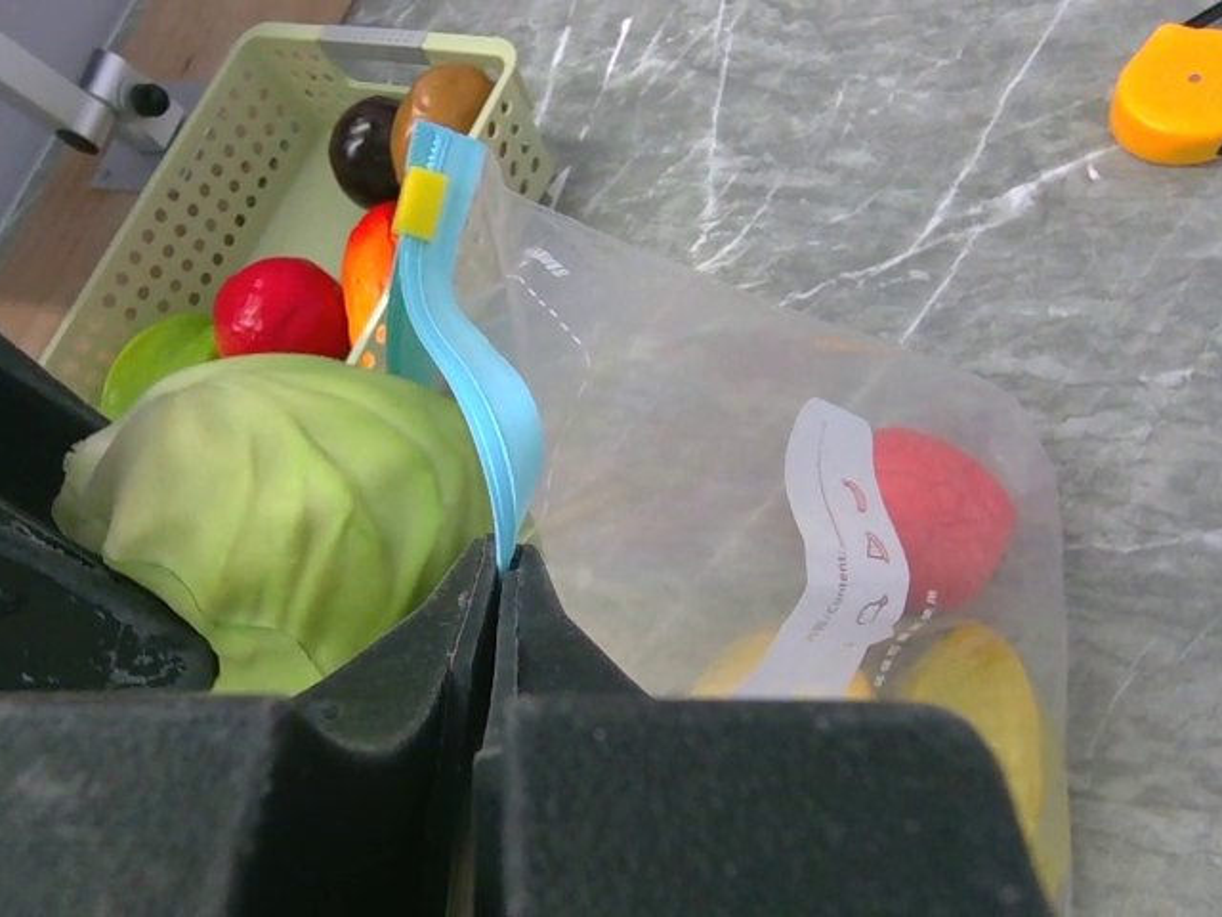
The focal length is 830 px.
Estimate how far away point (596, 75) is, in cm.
49.6
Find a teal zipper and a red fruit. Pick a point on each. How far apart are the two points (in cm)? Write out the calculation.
Teal zipper: at (443, 348), depth: about 16.0 cm
Red fruit: at (279, 300), depth: about 43.3 cm
Difference across the image: about 13.0 cm
Depth difference = 43.3 - 16.0 = 27.3 cm
Total distance = sqrt(difference across the image^2 + depth difference^2) = sqrt(13.0^2 + 27.3^2) = 30.2 cm
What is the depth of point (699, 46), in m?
0.475
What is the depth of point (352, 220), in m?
0.524
